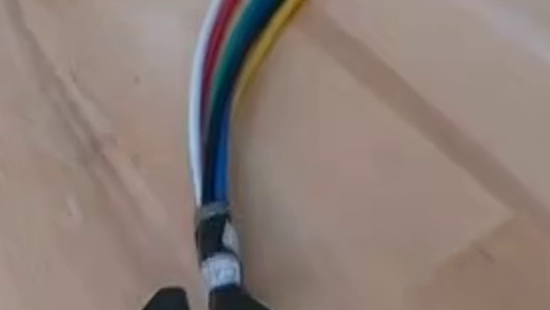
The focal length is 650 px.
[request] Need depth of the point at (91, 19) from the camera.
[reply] 32.9cm.
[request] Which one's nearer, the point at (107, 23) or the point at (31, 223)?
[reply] The point at (31, 223).
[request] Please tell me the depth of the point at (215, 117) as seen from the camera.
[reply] 25.6cm.
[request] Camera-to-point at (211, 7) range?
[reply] 29.3cm.
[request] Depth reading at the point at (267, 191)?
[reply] 24.4cm.
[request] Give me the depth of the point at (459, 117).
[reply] 23.5cm.
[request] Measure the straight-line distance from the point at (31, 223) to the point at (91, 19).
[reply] 11.6cm.
